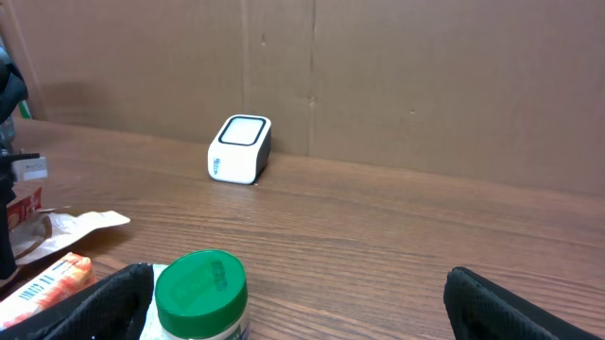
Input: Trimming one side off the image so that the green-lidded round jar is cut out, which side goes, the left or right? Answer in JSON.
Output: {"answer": "left"}
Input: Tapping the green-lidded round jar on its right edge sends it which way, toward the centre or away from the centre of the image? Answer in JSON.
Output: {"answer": "away from the centre"}
